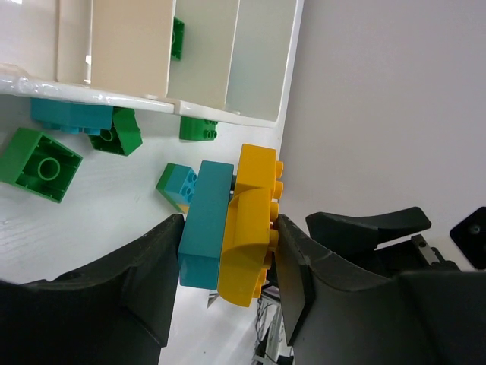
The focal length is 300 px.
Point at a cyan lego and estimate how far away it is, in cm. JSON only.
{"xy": [201, 241], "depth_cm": 13.1}
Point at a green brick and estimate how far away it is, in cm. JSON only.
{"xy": [38, 165], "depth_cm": 16.0}
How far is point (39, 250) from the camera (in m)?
0.194
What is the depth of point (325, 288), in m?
0.061
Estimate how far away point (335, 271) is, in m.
0.076
